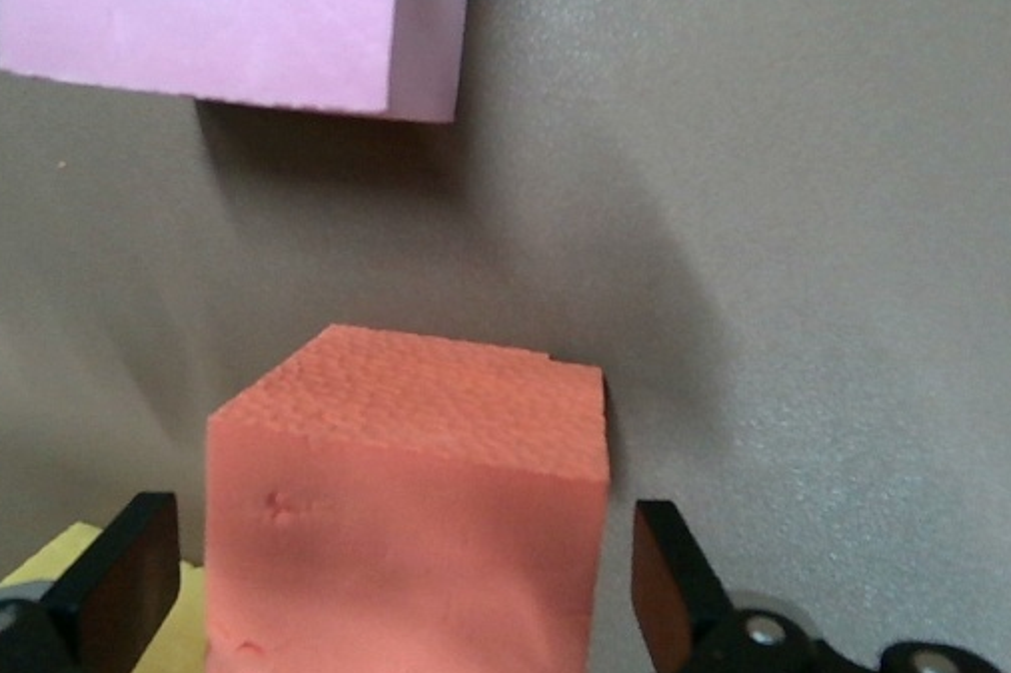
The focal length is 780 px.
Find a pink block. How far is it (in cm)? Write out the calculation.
Position in the image: (406, 488)
Edge pixels: (206, 522), (602, 522)
Span in pixels = 602 − 206 = 396 px
Actual span ≈ 5.8 cm
Depth = focal length × actual span ÷ span in pixels = 780 × 5.8 ÷ 396 = 11.4 cm
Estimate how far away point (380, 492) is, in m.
0.11
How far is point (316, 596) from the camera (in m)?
0.12
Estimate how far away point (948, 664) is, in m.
0.10
